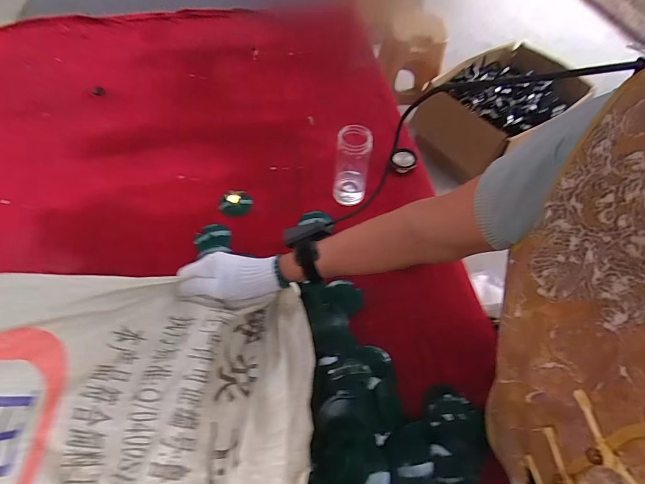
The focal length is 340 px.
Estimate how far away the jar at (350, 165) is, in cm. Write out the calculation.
Opposite edges: (356, 124), (349, 206)
Actual size: about 18.1 cm
Size in pixels = sqrt((356 - 349)^2 + (206 - 124)^2) = 82 px
Distance from the camera = focal length * actual size / size in pixels = 340 * 18.1 / 82 = 75.0 cm
